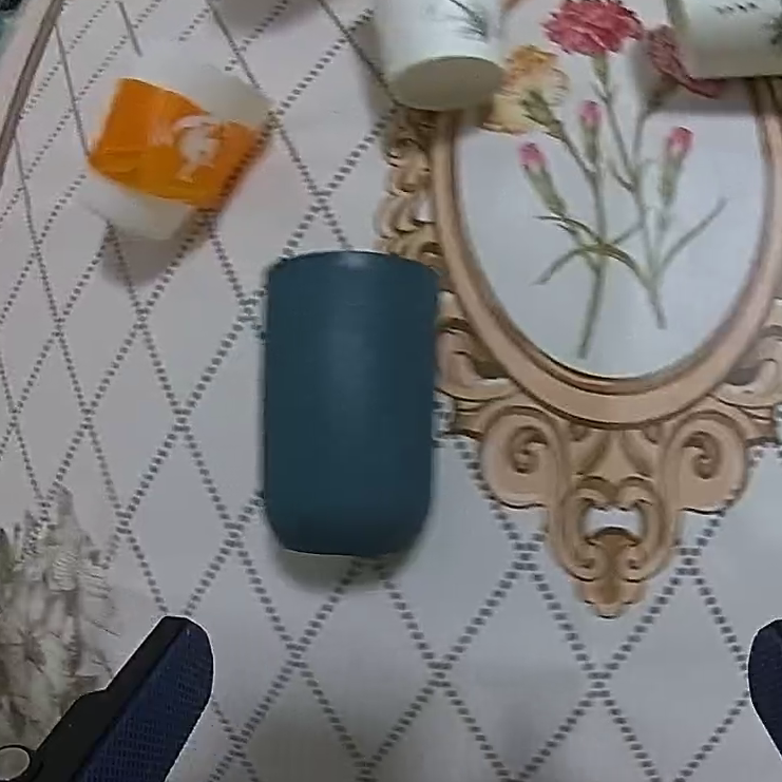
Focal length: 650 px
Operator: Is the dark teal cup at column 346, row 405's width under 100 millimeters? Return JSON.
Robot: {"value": true}
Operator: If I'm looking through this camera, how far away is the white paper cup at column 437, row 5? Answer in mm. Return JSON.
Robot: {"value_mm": 226}
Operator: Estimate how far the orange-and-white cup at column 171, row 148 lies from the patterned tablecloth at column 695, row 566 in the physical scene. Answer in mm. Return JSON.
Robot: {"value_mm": 286}
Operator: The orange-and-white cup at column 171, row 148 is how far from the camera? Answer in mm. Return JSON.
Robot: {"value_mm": 244}
